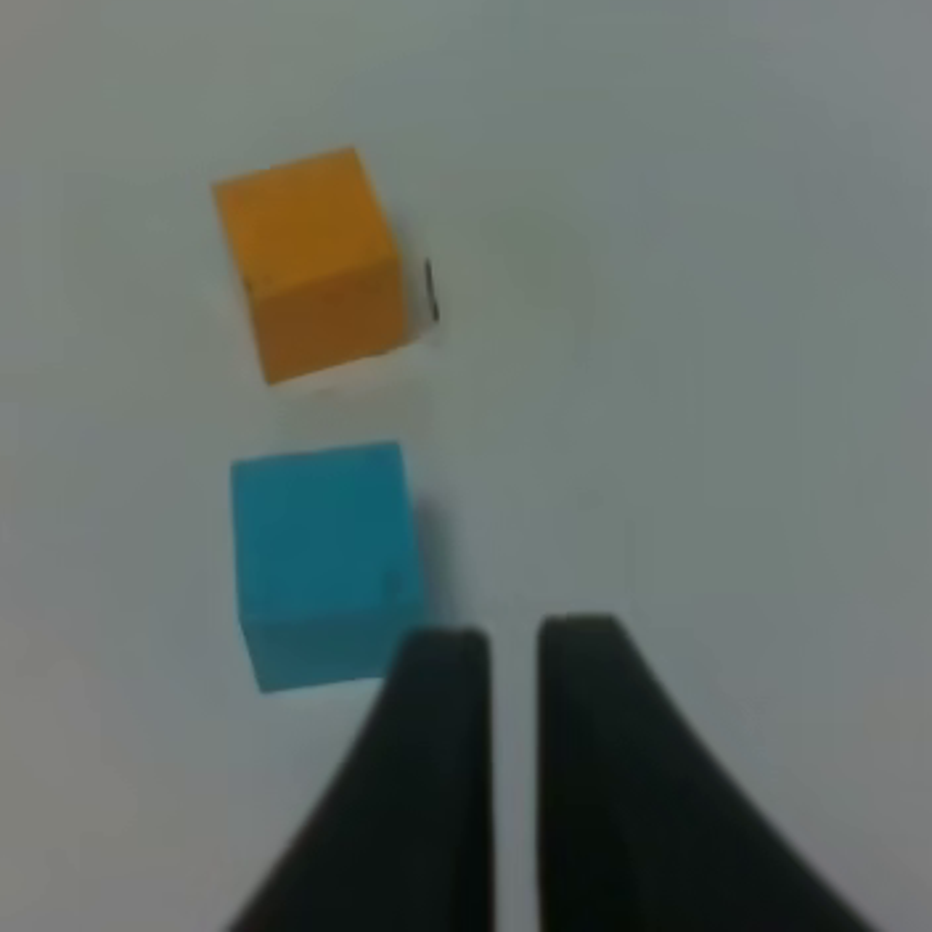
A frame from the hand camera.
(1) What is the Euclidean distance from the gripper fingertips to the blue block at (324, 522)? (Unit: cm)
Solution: 24 centimetres
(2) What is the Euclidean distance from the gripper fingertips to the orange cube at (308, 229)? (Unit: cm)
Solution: 29 centimetres
